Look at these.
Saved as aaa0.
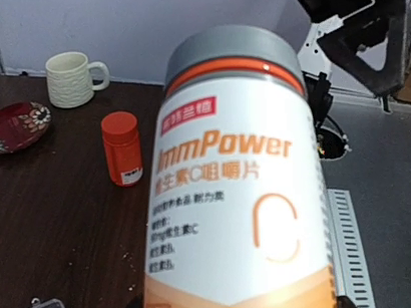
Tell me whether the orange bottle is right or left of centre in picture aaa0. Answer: Left.
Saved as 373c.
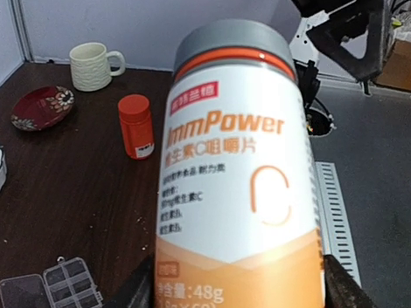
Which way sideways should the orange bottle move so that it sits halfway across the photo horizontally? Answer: Right.
